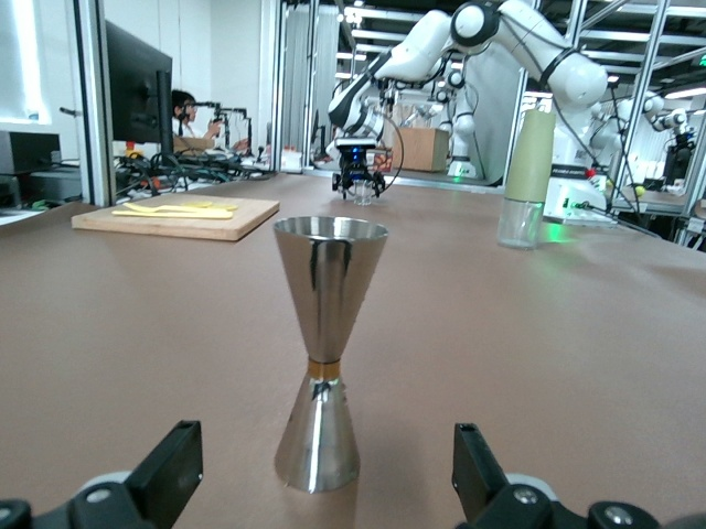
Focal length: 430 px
### What's the depth to the spot at pixel (186, 462)? In cm, please. Round it. Use a full sentence.
The distance between the lens and the spot at pixel (186, 462) is 14cm.

### What distance separates the spot at pixel (114, 417) from the camera? In cm, please. Round it. Use a full sentence.
From the viewpoint of this photo, the spot at pixel (114, 417) is 22cm away.

### Relative to the camera, is the spot at pixel (47, 270) farther off than the spot at pixel (588, 461)? Return a boolean.
true

### How far away does the spot at pixel (13, 346) sit from the point where this was shot? In cm, please. Round it. Use a full sentence.
The range from the camera to the spot at pixel (13, 346) is 28cm.

